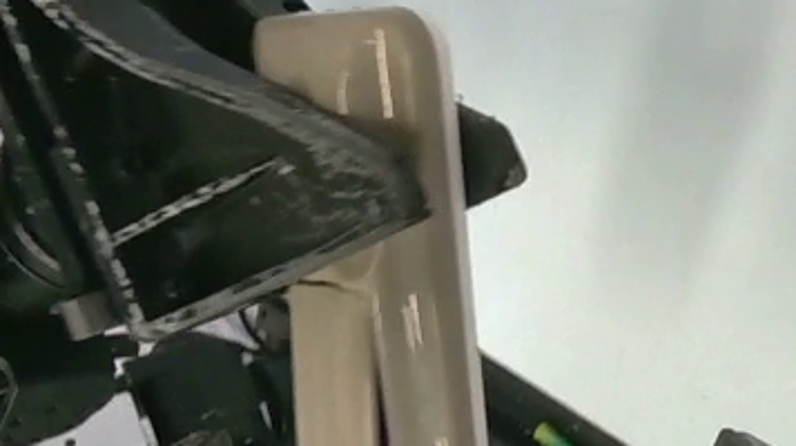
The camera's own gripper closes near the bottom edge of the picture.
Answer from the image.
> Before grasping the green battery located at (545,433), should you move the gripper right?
yes
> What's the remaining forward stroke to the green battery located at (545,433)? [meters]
0.189 m
